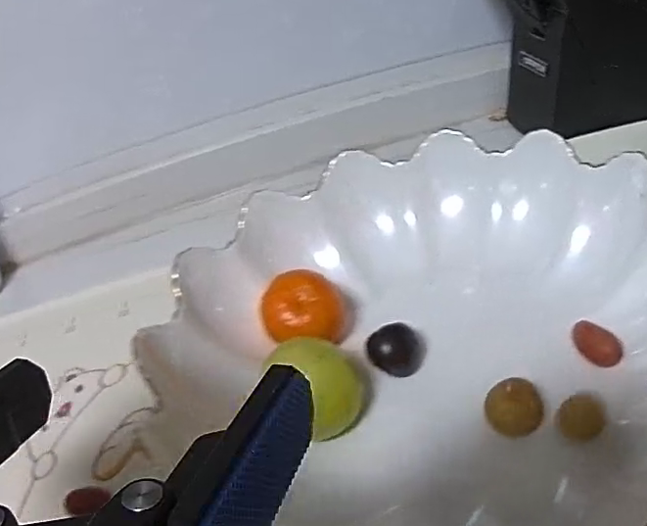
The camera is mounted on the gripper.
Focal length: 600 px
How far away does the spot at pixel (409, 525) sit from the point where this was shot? ~24.5 cm
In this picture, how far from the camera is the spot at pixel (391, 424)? ~29.0 cm
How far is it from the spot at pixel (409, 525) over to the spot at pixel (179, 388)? ~12.4 cm
